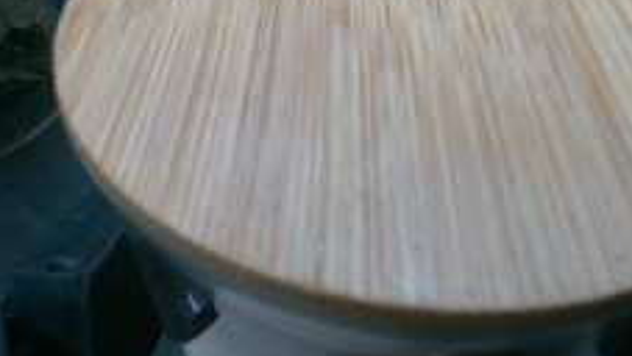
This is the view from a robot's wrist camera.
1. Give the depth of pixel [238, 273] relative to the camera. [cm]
4.9 cm.
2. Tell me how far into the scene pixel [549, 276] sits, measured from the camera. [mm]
49 mm.
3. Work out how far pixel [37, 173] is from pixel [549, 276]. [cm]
14.9 cm.
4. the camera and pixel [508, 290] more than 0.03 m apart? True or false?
True.
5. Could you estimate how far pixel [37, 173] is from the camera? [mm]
164 mm.
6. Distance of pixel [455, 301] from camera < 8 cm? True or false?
True.
